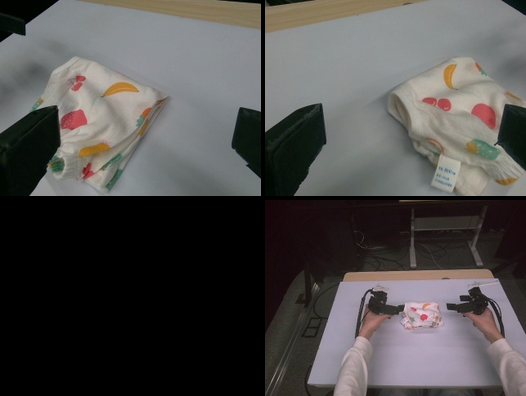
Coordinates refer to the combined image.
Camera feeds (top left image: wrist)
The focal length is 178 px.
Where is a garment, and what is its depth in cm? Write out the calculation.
Position in the image: (102, 117)
Edges: (56, 178), (118, 72)
Size in pixels = sqrt((118 - 56)**2 + (178 - 72)**2) = 123 px
Real size ~ 13.9 cm
Depth = focal length * real size / size in pixels = 178 * 13.9 / 123 = 20.1 cm
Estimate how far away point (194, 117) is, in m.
0.186
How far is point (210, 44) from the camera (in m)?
0.244
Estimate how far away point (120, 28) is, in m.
0.337
